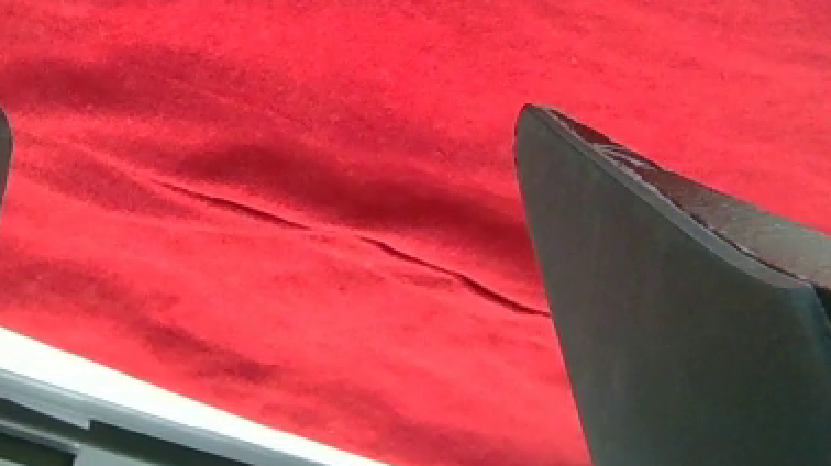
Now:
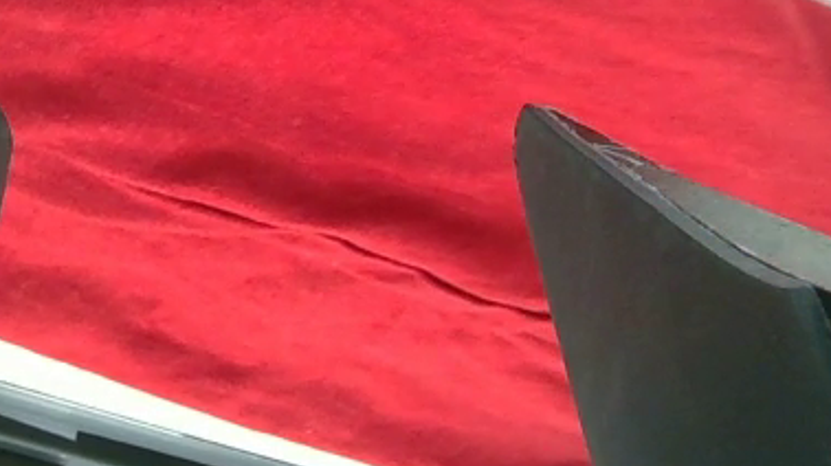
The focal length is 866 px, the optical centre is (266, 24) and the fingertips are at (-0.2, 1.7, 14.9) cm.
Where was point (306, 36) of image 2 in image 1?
[349, 27]
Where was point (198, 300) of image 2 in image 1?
[222, 297]
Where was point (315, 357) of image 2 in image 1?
[340, 357]
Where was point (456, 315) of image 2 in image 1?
[492, 320]
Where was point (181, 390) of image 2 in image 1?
[201, 387]
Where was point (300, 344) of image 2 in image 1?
[325, 343]
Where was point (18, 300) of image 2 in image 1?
[33, 292]
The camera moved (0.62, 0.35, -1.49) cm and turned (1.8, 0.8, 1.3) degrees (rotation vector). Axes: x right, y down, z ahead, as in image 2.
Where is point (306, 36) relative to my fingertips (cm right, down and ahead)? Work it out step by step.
Same point in image 1: (349, 27)
Lens distortion: small
Corrected for the turn = (349, 27) rotated by (-1.8, -0.8, -1.3) degrees = (337, 52)
Shift in x = 337 - 306 = 31 px
Pixels from centre = 337 - 266 = 71 px
Depth = (focal length * move right - pixels from centre * move ahead) / shift = (866 * 0.62 - 71 * (-1.49)) / 31 = (536.92 - (-105.79)) / 31 = 642.71 / 31 = 20.7 cm
Right of the camera = (x - centre x) * depth / focal length = (306 - 266) * 20.7 / 866 = 1.0 cm
Down from the camera = (y - centre y) * depth / focal length = (36 - 24) * 20.7 / 866 = 0.3 cm
Offset = (right, down, depth) - fingertips = (1.0, 0.3, 20.7) - (-0.2, 1.7, 14.9) = (1.2, -1.4, 5.8) cm
Between the fingers? no
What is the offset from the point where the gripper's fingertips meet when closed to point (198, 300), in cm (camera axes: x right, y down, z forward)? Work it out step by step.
Same point in image 1: (222, 297)
Lens distortion: small
Corrected for the turn = (222, 297) rotated by (-1.8, -0.8, -1.3) degrees = (216, 329)
Shift in y = 329 - 300 = 29 px
Pixels from centre = 329 - 24 = 305 px
Depth = (focal length * move down - pixels from centre * move ahead) / shift = (866 * 0.35 - 305 * (-1.49)) / 29 = (303.1 - (-454.45)) / 29 = 757.55 / 29 = 26.1 cm
Right of the camera = (x - centre x) * depth / focal length = (198 - 266) * 26.1 / 866 = -2.0 cm
Down from the camera = (y - centre y) * depth / focal length = (300 - 24) * 26.1 / 866 = 8.3 cm
Offset = (right, down, depth) - fingertips = (-2.0, 8.3, 26.1) - (-0.2, 1.7, 14.9) = (-1.8, 6.6, 11.2) cm
Between the fingers? no
